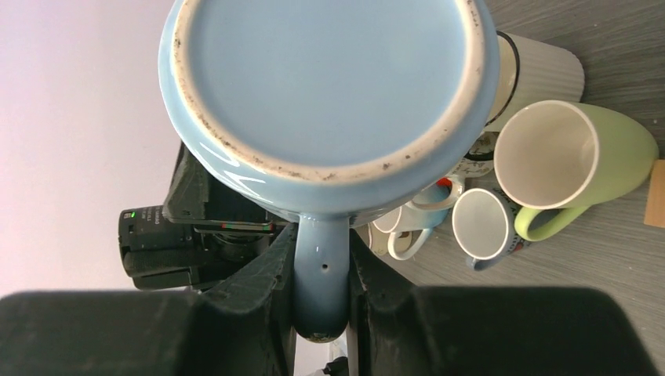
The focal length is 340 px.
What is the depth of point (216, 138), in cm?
8.6
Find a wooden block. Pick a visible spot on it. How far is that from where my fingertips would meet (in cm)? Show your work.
Where the fingertips would meet: at (321, 233), depth: about 14.9 cm
Wooden block: at (654, 213), depth: about 25.1 cm
Forward = object depth - fingertip depth = 25.1 - 14.9 = 10.2 cm
Right of the fingertips: about 24.7 cm
Down from the fingertips: about -0.2 cm
Straight-line distance = sqrt(forward^2 + right^2 + down^2) = sqrt(10.2^2 + 24.7^2 + (-0.2)^2) = 26.7 cm
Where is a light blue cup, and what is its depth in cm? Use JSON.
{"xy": [328, 94], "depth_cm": 9.1}
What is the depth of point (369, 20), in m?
0.10
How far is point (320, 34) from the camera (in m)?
0.10
